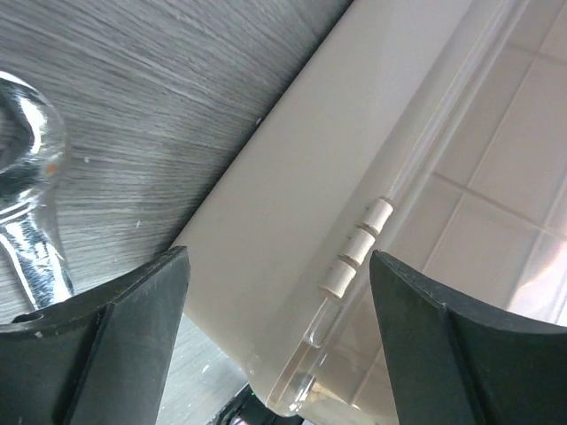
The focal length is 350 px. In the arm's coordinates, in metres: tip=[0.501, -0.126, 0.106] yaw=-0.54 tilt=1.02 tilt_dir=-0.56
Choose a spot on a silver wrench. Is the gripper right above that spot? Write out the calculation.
Silver wrench: pixel (32, 163)
Spot straight below the gripper: (138, 177)
Gap right in the image ≈ -0.038 m
Gap up in the image ≈ 0.042 m
Image right, in the arm's axes = (cos(yaw), sin(yaw)) = (cos(-0.54), sin(-0.54)) = (0.858, -0.514)
Image up, in the arm's axes = (-sin(yaw), cos(yaw)) = (0.514, 0.858)
Move = gap right · image right + gap up · image up = -0.038 · (0.858, -0.514) + 0.042 · (0.514, 0.858) = (-0.011, 0.056) m
Target = tip + move = (0.501, -0.126) + (-0.011, 0.056) = (0.490, -0.070) m
Length of the move = √((-0.011)² + 0.056²) = 0.057 m
Lined up (within 0.02 m)? 0.057 ≥ 0.02, so no
